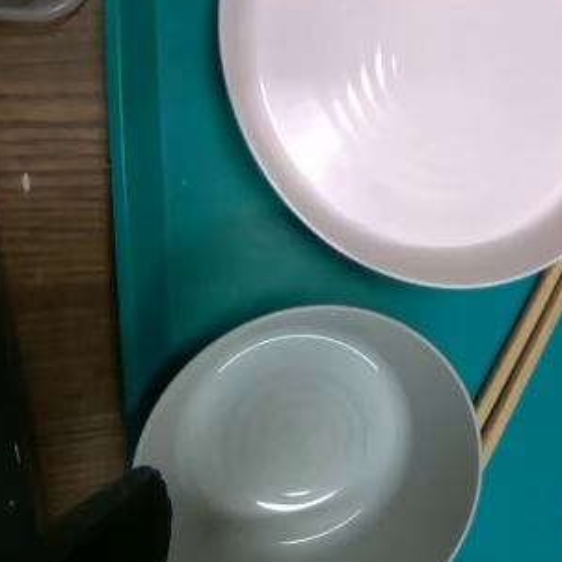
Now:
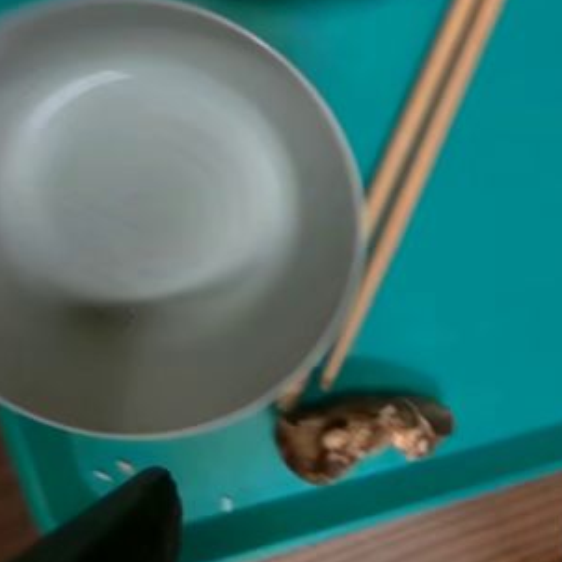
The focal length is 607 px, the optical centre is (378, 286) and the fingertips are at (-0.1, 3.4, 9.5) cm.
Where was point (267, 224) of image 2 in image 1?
[379, 455]
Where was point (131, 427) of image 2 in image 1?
out of view
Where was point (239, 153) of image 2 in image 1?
[367, 399]
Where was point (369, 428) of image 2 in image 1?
out of view
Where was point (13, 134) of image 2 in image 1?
[205, 382]
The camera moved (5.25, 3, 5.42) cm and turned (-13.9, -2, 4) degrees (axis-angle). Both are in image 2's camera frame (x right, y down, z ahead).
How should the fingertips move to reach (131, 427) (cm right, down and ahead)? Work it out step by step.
In image 1: out of view, so can't triangulate
Estimated depth ~ 18.0 cm
Right of the camera = (x - centre x) * depth / focal length = (131 - 378) * 18.0 / 607 = -7.3 cm
Down from the camera = (y - centre y) * depth / focal length = (427 - 286) * 18.0 / 607 = 4.2 cm
Offset = (right, down, depth) - fingertips = (-7.3, 4.2, 18.0) - (-0.1, 3.4, 9.5) = (-7.2, 0.8, 8.5) cm
Between the fingers? no
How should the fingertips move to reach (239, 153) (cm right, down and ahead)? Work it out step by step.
In image 1: (367, 399)
Lens distortion: small
With the camera's turn undone = (367, 399) rotated by (13.9, 2, -4) degrees = (391, 250)
Disparity in x = 391 - 239 = 152 px
Pixels from centre = 391 - 378 = 13 px
Depth = (focal length * move right - pixels from centre * move ahead) / disparity = (607 * 5.25 - 13 * 5.42) / 152 = (3186.75 - 70.46) / 152 = 3116.29 / 152 = 20.5 cm
Right of the camera = (x - centre x) * depth / focal length = (239 - 378) * 20.5 / 607 = -4.7 cm
Down from the camera = (y - centre y) * depth / focal length = (153 - 286) * 20.5 / 607 = -4.5 cm
Offset = (right, down, depth) - fingertips = (-4.7, -4.5, 20.5) - (-0.1, 3.4, 9.5) = (-4.6, -7.9, 11.0) cm
Between the fingers? no
